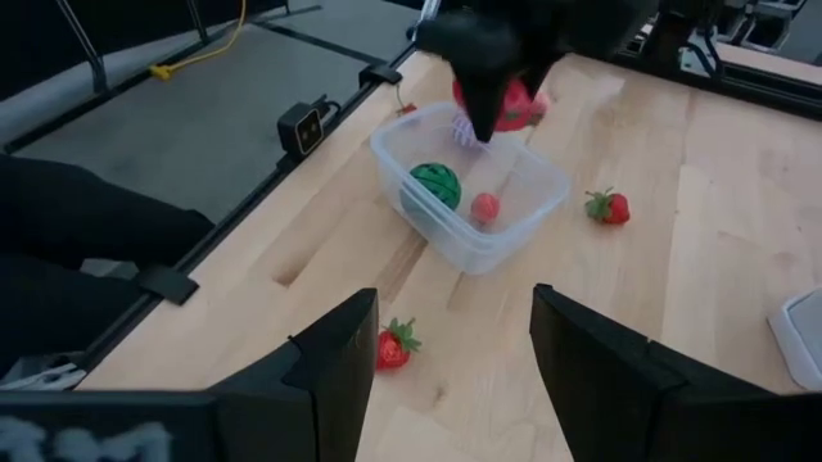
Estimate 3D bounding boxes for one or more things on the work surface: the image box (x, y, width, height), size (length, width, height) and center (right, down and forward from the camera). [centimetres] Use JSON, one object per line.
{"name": "red strawberry", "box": [586, 189, 45, 36], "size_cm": [4.7, 2.6, 2.4], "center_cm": [21.2, -2.4, 44.8]}

